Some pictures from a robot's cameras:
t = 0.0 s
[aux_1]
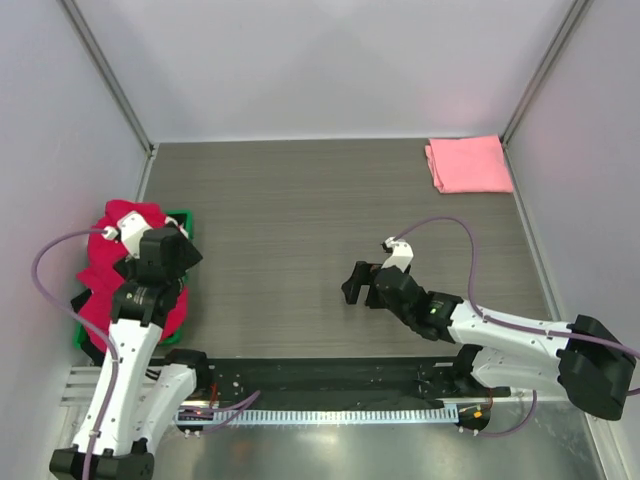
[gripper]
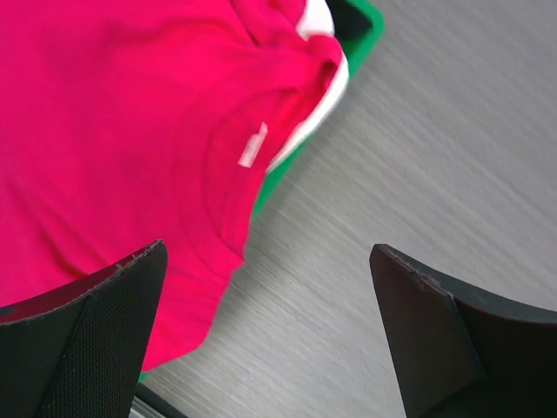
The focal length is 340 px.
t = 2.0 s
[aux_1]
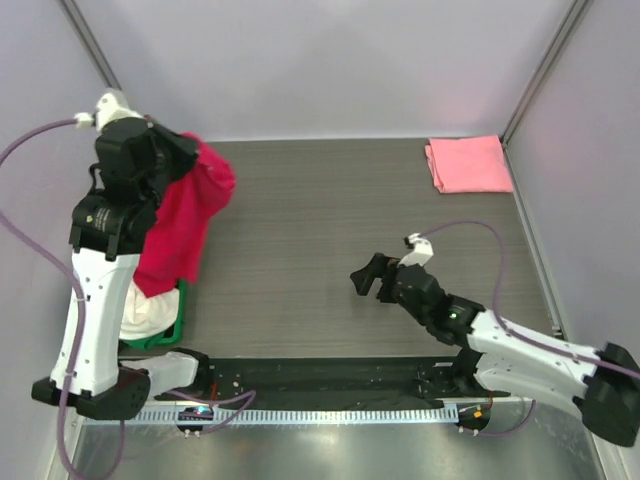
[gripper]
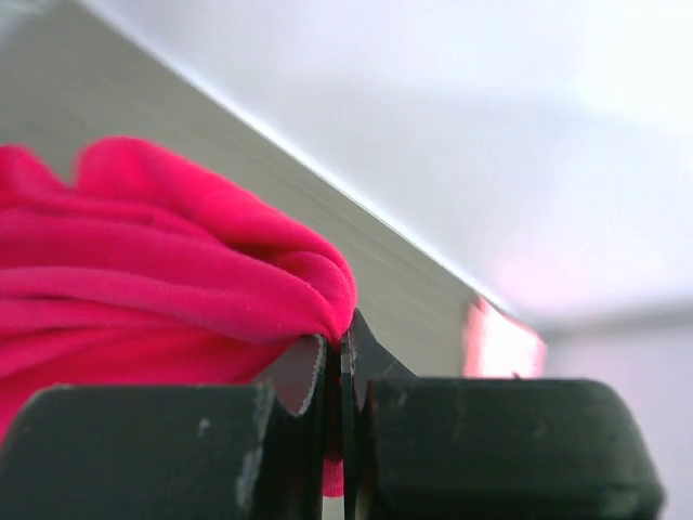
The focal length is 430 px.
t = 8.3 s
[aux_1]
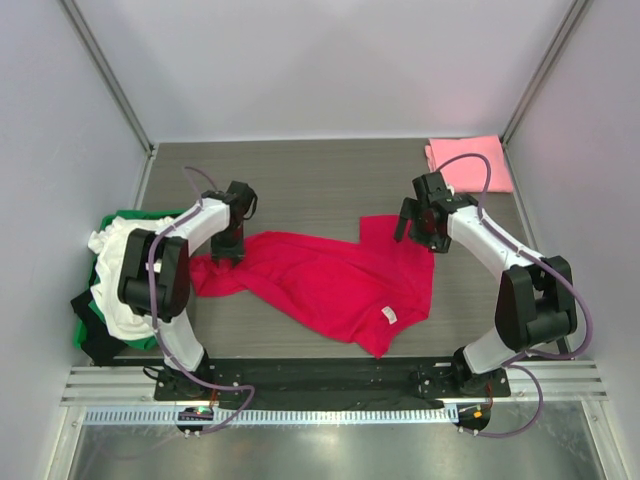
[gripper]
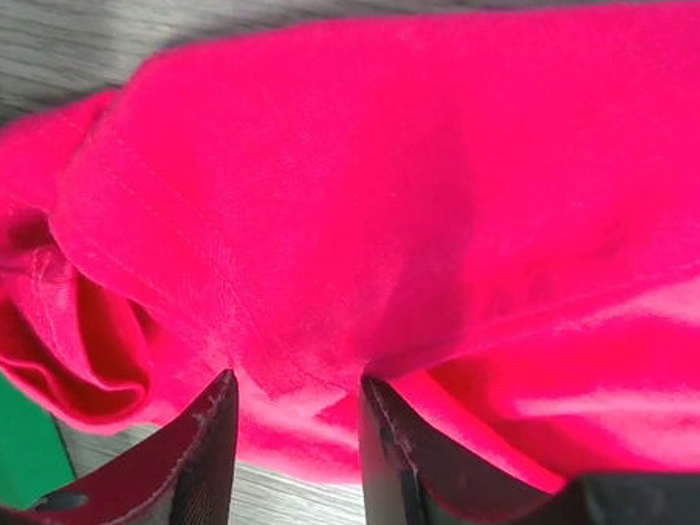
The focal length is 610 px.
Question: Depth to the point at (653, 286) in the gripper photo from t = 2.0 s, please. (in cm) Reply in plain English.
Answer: It's 84.6 cm away.

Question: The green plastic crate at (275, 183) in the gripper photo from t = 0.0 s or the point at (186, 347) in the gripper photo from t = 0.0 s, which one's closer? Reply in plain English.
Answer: The point at (186, 347) in the gripper photo from t = 0.0 s is nearer the lens.

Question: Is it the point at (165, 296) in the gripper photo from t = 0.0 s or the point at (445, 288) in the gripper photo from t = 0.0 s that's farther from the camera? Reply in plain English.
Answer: Probably the point at (165, 296) in the gripper photo from t = 0.0 s.

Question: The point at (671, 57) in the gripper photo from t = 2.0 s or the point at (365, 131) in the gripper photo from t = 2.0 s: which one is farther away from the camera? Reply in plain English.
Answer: Farther: the point at (365, 131) in the gripper photo from t = 2.0 s

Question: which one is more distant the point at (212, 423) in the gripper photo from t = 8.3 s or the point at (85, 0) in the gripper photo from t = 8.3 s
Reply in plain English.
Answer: The point at (85, 0) in the gripper photo from t = 8.3 s is deeper.

